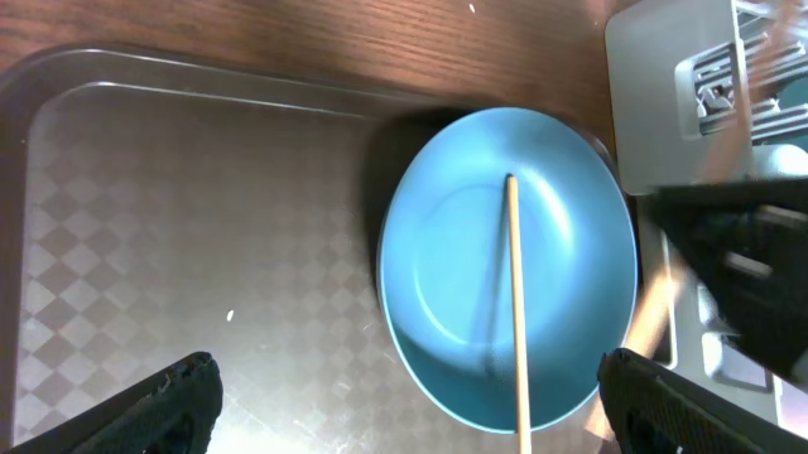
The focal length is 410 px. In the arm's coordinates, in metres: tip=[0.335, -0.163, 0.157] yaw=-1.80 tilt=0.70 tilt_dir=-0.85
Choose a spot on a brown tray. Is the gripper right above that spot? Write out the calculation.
Brown tray: at (200, 177)
Going straight down, the gripper lands at: (282, 307)
Error right in the image ≈ -0.048 m
Error up in the image ≈ 0.073 m
Image right, in the arm's axes = (cos(yaw), sin(yaw)) = (cos(-1.80), sin(-1.80)) = (-0.227, -0.974)
Image up, in the arm's axes = (-sin(yaw), cos(yaw)) = (0.974, -0.227)
Move = error right × image right + error up × image up = -0.048 × (-0.227, -0.974) + 0.073 × (0.974, -0.227) = (0.082, 0.030) m
Goal = tip + move = (0.335, -0.163) + (0.082, 0.030) = (0.417, -0.133) m
Distance to move = √(0.082² + 0.030²) = 0.087 m
Lined up (within 0.02 m)? 0.087 ≥ 0.02, so no
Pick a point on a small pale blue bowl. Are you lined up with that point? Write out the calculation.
Small pale blue bowl: at (445, 259)
Going straight down, the gripper lands at: (282, 307)
Error right in the image ≈ 0.107 m
Error up in the image ≈ 0.030 m
Image right, in the arm's axes = (cos(yaw), sin(yaw)) = (cos(-1.80), sin(-1.80)) = (-0.227, -0.974)
Image up, in the arm's axes = (-sin(yaw), cos(yaw)) = (0.974, -0.227)
Move = error right × image right + error up × image up = 0.107 × (-0.227, -0.974) + 0.030 × (0.974, -0.227) = (0.005, -0.111) m
Goal = tip + move = (0.335, -0.163) + (0.005, -0.111) = (0.340, -0.274) m
Distance to move = √(0.005² + (-0.111)²) = 0.111 m
Lined up (within 0.02 m)? 0.111 ≥ 0.02, so no
